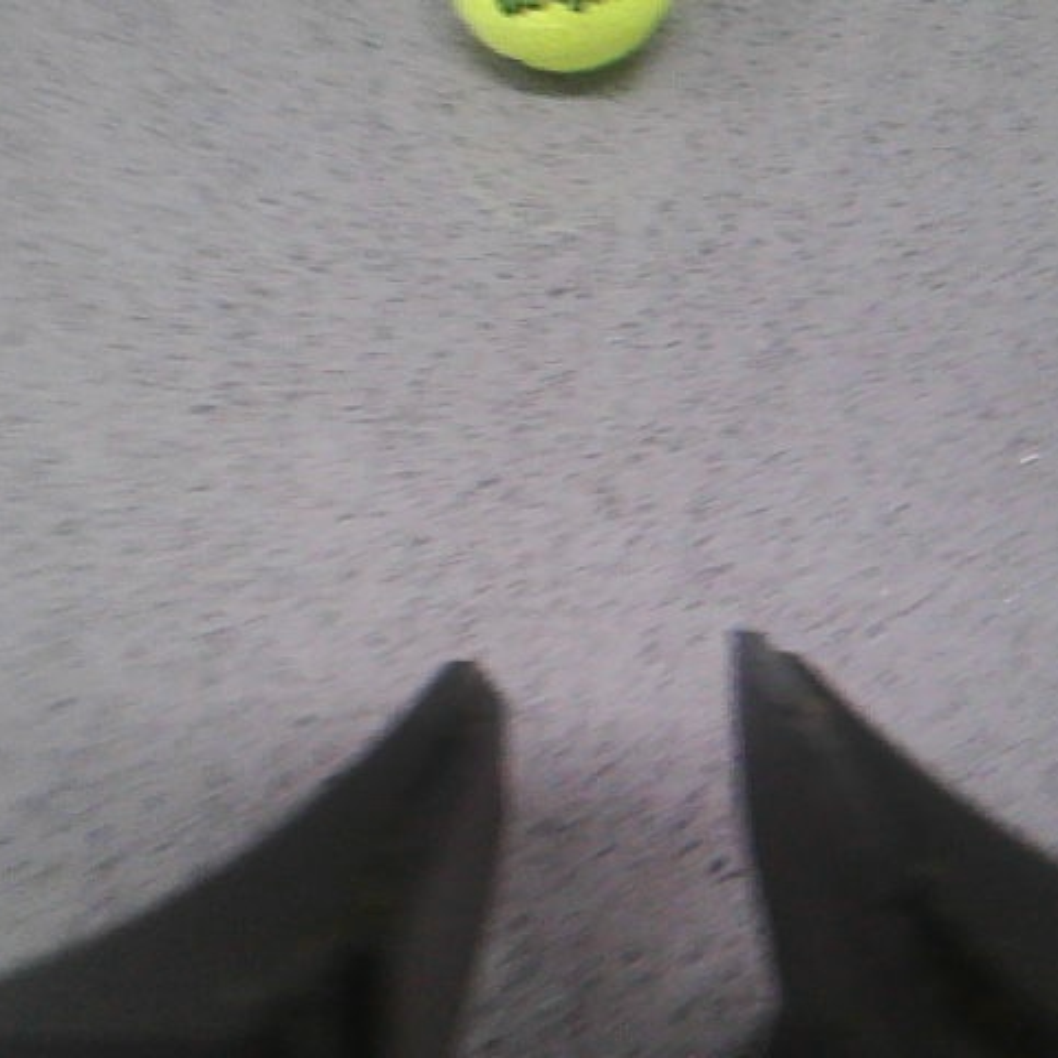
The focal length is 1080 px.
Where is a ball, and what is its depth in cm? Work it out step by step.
Position in the image: (549, 34)
Endpoints: (477, 36), (649, 36)
Size in pixels = 649 - 477 = 172 px
Actual size ≈ 4.5 cm
Depth = focal length · actual size / size in pixels = 1080 · 4.5 / 172 = 28.3 cm
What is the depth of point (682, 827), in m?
0.21
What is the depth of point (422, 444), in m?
0.24
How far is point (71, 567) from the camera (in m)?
0.22
